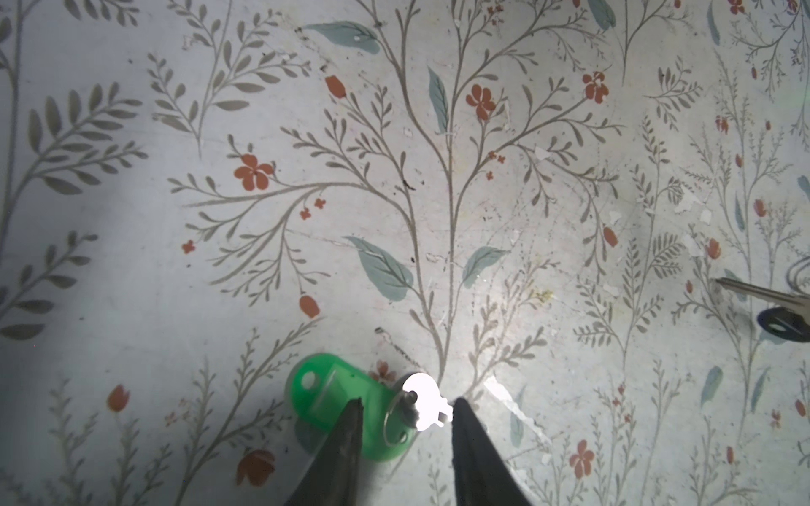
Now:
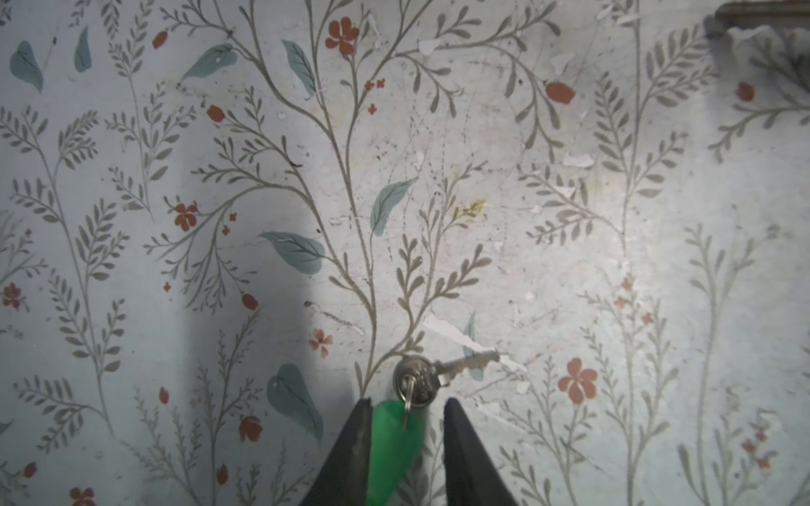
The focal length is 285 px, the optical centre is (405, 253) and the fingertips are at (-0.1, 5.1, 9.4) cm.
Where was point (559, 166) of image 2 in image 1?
[600, 288]
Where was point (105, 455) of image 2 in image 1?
out of view
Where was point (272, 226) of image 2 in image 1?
[364, 234]
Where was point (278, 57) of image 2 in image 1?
[420, 79]
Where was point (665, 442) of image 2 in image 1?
out of view
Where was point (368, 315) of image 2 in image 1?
[438, 360]
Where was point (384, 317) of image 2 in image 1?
[452, 367]
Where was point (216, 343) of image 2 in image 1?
[242, 344]
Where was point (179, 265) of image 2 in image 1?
[220, 226]
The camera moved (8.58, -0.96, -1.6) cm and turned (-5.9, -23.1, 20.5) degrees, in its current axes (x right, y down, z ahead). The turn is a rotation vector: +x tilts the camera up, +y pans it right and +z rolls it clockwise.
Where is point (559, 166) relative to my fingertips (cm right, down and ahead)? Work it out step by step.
Same point in image 1: (600, 288)
Lens distortion: small
Without the rotation = (600, 288) rotated by (5.9, 23.1, -20.5) degrees = (846, 132)
Parallax in x = 846 - 559 = 287 px
Pixels from centre = 846 - 405 = 441 px
Depth = (focal length · move right - pixels from centre · move ahead) / parallax = (285 · 8.58 - 441 · (-1.6)) / 287 = (2445.3 - (-705.6)) / 287 = 3150.9 / 287 = 11.0 cm
Right of the camera ≈ 6.0 cm
Down from the camera ≈ -3.2 cm
Offset = (right, down, depth) - fingertips = (6.0, -3.2, 11.0) - (-0.1, 5.1, 9.4) = (6.1, -8.3, 1.6) cm
If I closed now, would that point be between the fingertips? no
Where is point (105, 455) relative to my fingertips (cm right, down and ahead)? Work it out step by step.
Same point in image 1: out of view, so can't triangulate
Depth ≈ 14.0 cm
Right of the camera ≈ -14.8 cm
Down from the camera ≈ 9.3 cm
Offset = (right, down, depth) - fingertips = (-14.8, 9.3, 14.0) - (-0.1, 5.1, 9.4) = (-14.7, 4.2, 4.6) cm
If I closed now, would that point be between the fingertips? no
